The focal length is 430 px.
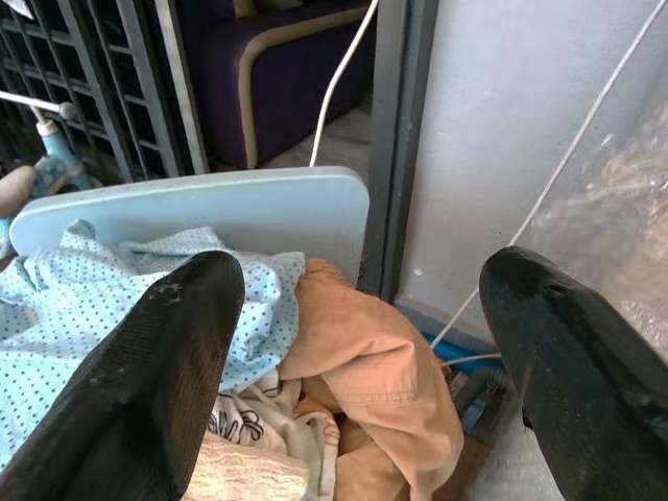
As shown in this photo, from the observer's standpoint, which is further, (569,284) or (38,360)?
(38,360)

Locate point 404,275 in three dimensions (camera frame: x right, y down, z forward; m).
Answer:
(0.151, 0.060, 0.992)

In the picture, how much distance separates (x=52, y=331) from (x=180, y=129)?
111.6cm

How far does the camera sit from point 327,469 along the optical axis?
259 millimetres

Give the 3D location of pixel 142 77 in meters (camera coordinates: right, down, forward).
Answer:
(-0.507, -0.441, 1.080)

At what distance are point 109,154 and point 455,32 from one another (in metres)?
1.15

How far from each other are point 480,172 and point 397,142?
0.16 m

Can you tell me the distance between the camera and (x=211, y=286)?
0.08m

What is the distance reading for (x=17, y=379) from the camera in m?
0.23

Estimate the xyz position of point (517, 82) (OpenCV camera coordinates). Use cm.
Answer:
(27.9, -26.2, 66.4)

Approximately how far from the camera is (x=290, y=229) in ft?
1.57

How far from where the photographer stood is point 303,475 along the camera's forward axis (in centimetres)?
24.3

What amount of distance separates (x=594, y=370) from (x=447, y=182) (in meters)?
0.79

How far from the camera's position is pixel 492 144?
0.74 meters

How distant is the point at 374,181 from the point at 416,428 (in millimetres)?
618

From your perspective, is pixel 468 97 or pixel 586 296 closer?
pixel 586 296

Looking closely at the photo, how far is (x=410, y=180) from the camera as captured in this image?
0.84 m

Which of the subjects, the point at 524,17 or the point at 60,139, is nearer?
the point at 524,17

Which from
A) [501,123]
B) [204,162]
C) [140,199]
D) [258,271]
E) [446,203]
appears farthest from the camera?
[204,162]

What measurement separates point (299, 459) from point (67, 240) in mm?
284

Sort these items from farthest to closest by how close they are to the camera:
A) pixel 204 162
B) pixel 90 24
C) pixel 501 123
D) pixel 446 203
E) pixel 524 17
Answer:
1. pixel 204 162
2. pixel 90 24
3. pixel 446 203
4. pixel 501 123
5. pixel 524 17

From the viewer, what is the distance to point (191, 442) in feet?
0.23

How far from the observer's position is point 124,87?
1162 millimetres
